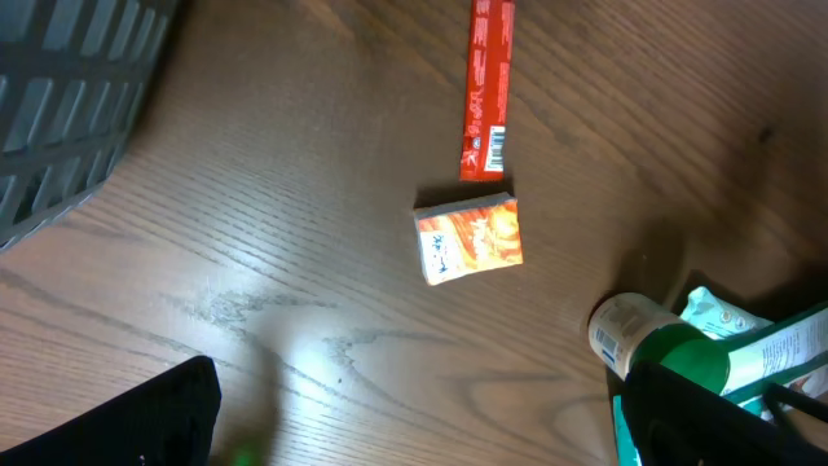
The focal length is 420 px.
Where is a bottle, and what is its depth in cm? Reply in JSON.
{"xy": [637, 332], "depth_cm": 31.9}
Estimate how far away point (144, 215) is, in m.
0.285
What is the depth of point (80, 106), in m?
0.180
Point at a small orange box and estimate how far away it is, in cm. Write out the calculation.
Pixel: (467, 231)
Edges: (421, 248), (518, 229)
Size in the image = √((518 - 421)² + (248 - 229)²) = 99 px
Physical size ≈ 7.1 cm
Distance = focal length · physical size / size in the image = 420 · 7.1 / 99 = 30.1 cm
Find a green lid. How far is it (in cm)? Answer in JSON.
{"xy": [677, 344], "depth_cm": 29.2}
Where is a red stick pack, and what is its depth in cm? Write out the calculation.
Pixel: (484, 95)
Edges: (467, 89), (507, 92)
Size in the image = √((507 - 467)² + (92 - 89)²) = 40 px
Physical size ≈ 2.8 cm
Distance = focal length · physical size / size in the image = 420 · 2.8 / 40 = 29.4 cm
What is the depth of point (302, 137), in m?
0.289
